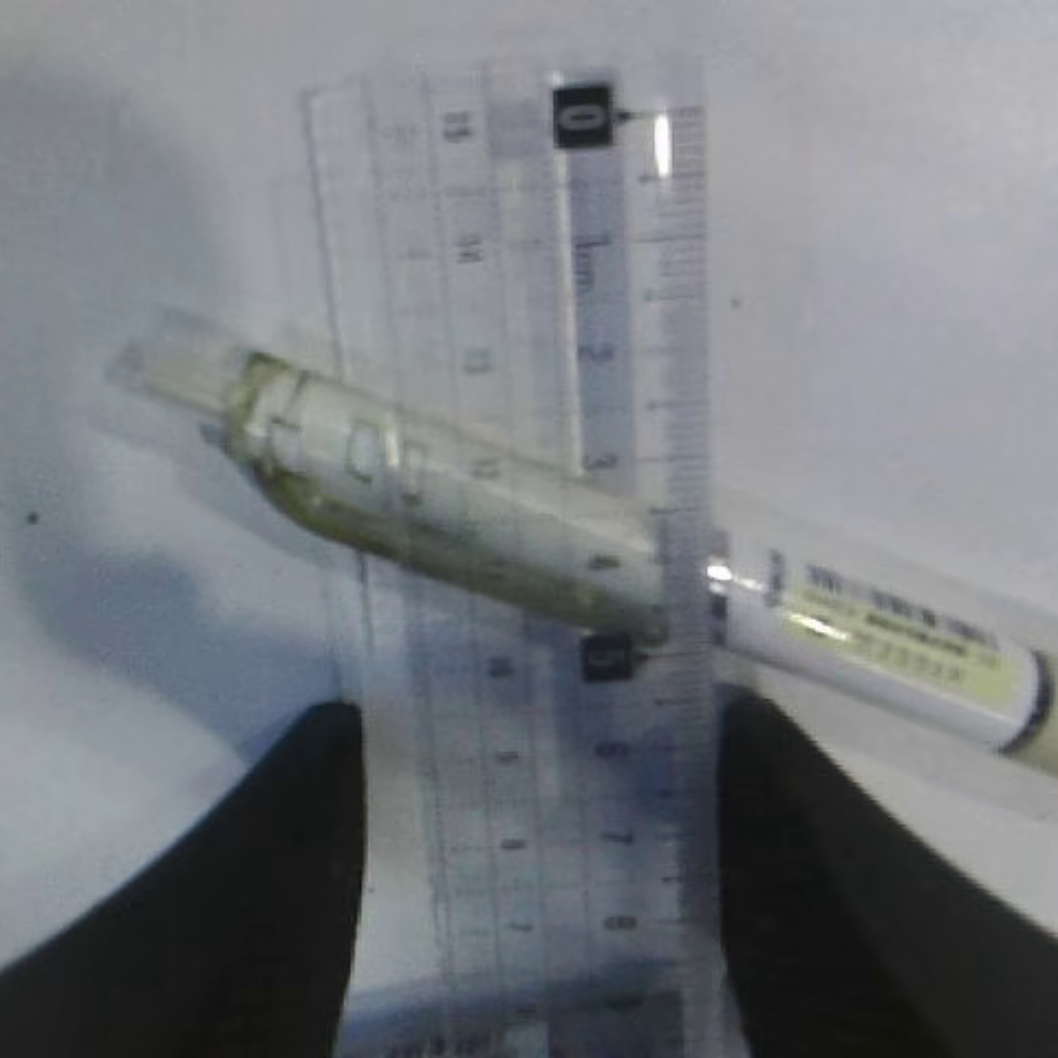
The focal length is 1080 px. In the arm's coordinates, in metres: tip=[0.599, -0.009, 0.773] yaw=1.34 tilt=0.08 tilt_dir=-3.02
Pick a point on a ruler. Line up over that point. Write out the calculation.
Ruler: pixel (510, 208)
Where the gripper would land: (540, 774)
Offset right in the image ≈ -0.003 m
Offset up in the image ≈ 0.062 m
Image right, in the arm's axes = (cos(yaw), sin(yaw)) = (cos(1.34), sin(1.34)) = (0.229, 0.973)
Image up, in the arm's axes = (-sin(yaw), cos(yaw)) = (-0.973, 0.229)
Move = offset right * image right + offset up * image up = -0.003 * (0.229, 0.973) + 0.062 * (-0.973, 0.229) = (-0.061, 0.011) m
Goal = tip + move = (0.599, -0.009) + (-0.061, 0.011) = (0.538, 0.002) m
Length of the move = sqrt((-0.061)^2 + 0.011^2) = 0.062 m
Lined up already (within 0.02 m)? 0.062 >= 0.02, so no
